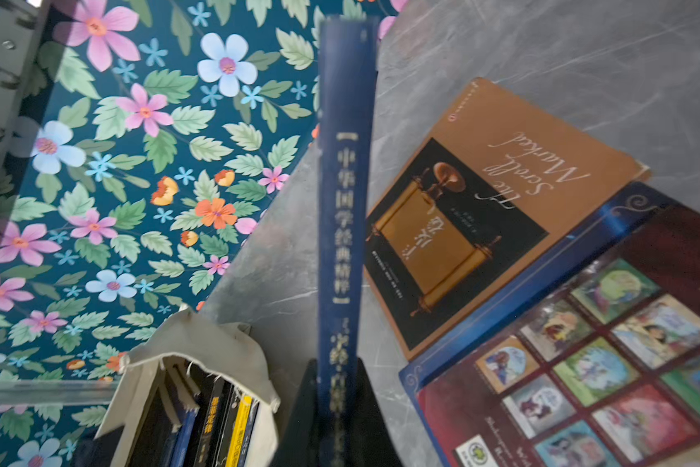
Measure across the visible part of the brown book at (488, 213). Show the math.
Real span ≈ 14.3 cm
Edge pixels: (427, 135), (528, 265)
Span in the image = √((528 - 427)² + (265 - 135)²) = 165 px
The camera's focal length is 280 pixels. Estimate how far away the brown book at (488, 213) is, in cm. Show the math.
Depth = focal length × real span / span in the image = 280 × 14.3 / 165 = 24.3 cm
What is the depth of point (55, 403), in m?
0.677
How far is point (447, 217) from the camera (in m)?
0.251
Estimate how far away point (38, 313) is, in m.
0.576
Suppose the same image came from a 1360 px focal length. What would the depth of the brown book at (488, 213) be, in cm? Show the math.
Depth = focal length × real span / span in the image = 1360 × 14.3 / 165 = 117.9 cm
